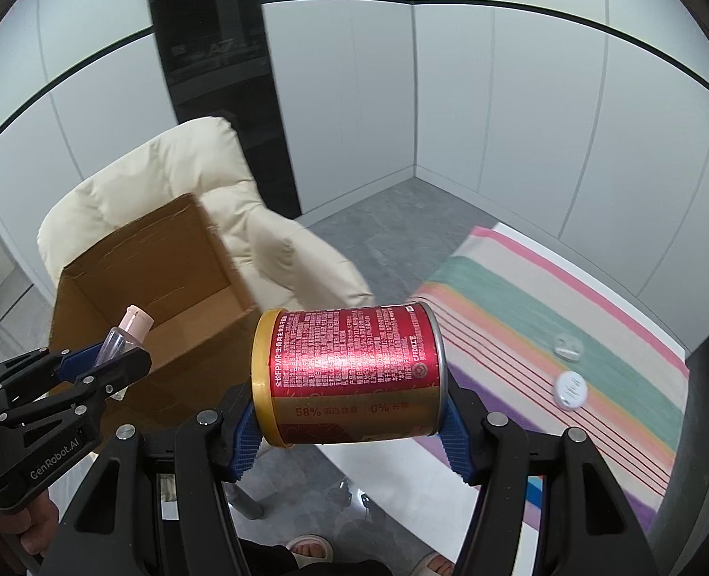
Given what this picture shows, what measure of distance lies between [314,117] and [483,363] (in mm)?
1079

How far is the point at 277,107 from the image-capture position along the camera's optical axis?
0.902 meters

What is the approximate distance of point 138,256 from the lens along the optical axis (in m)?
0.389

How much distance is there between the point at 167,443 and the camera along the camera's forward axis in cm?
6.3

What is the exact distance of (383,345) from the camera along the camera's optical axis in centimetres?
9.0

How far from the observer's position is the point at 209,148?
1.615 feet

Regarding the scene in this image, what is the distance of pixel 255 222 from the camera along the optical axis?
0.520m

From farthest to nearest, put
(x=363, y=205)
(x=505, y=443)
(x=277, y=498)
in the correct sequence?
(x=363, y=205), (x=277, y=498), (x=505, y=443)

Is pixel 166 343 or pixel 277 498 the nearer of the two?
pixel 166 343

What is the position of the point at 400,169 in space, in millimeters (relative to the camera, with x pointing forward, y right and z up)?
(1511, 255, 657)

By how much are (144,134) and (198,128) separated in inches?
16.15

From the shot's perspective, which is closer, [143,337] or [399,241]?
[143,337]

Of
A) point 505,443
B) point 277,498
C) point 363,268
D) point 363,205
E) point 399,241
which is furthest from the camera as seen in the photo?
point 363,205

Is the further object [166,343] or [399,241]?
[399,241]

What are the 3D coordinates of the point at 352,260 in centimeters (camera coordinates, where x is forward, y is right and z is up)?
(118.1, -0.9, 11.1)

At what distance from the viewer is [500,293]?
43.6cm

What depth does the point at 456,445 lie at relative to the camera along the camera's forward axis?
0.247ft

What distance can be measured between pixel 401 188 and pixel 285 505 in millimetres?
1520

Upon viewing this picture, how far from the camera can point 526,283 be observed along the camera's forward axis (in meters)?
0.445

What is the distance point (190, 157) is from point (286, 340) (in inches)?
22.74

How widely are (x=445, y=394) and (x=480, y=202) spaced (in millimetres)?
1465

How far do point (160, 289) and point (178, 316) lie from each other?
67 mm

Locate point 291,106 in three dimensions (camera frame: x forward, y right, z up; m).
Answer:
(0.935, -0.234, 0.684)
